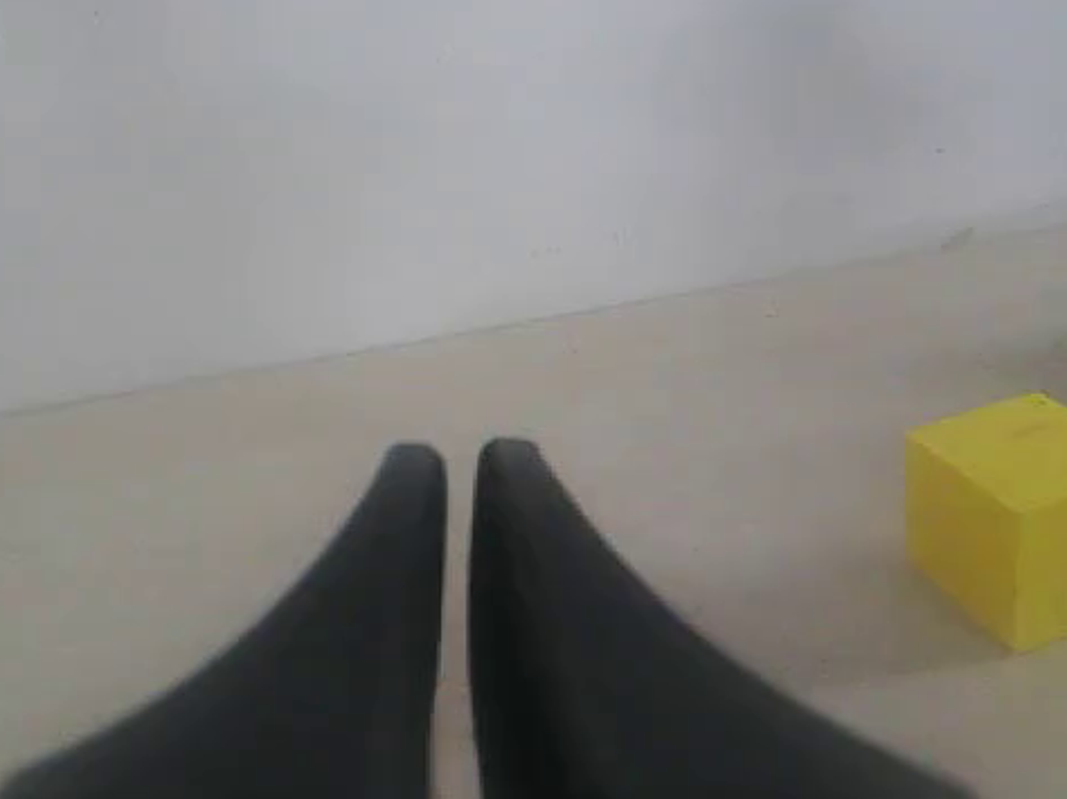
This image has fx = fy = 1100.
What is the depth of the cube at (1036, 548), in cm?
40.9
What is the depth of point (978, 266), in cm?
70.3
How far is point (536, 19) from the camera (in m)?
0.616
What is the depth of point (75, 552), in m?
0.531
